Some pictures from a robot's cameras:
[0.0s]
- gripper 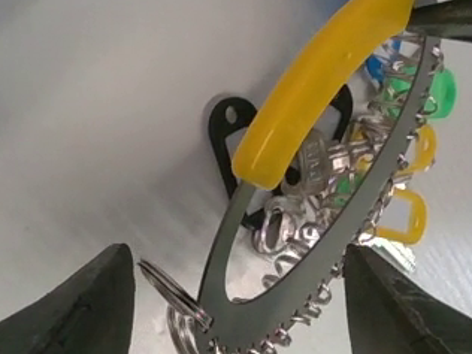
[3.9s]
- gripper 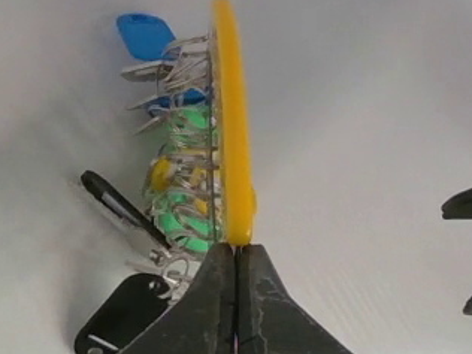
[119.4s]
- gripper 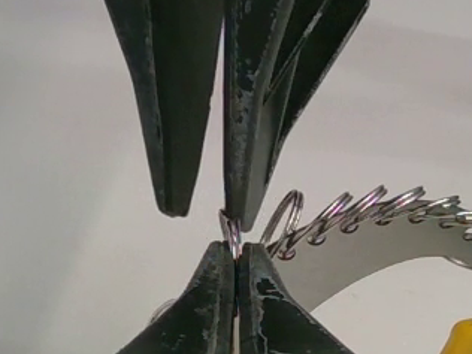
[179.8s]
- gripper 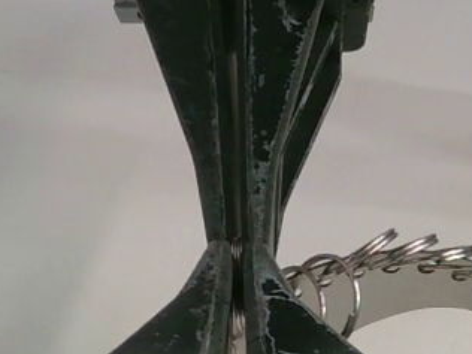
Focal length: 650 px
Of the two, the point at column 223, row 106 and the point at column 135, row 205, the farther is the point at column 135, row 205.
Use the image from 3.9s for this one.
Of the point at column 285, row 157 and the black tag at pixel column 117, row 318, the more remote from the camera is the point at column 285, row 157.
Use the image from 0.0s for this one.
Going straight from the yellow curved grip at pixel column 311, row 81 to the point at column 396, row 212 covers 137 mm.
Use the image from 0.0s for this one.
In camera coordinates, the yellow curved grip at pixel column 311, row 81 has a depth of 146 mm.
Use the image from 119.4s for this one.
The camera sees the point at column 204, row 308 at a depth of 102 mm.
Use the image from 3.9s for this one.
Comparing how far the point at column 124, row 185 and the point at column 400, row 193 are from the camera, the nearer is the point at column 124, row 185.
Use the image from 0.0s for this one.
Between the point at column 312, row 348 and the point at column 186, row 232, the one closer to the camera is the point at column 186, row 232.
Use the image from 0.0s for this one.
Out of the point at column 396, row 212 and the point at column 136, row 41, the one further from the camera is the point at column 396, row 212.
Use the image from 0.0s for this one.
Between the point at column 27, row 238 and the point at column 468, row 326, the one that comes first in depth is the point at column 468, row 326.
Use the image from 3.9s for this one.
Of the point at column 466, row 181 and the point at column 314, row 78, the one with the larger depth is the point at column 466, row 181.
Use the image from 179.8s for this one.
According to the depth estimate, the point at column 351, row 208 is 406 mm from the camera.
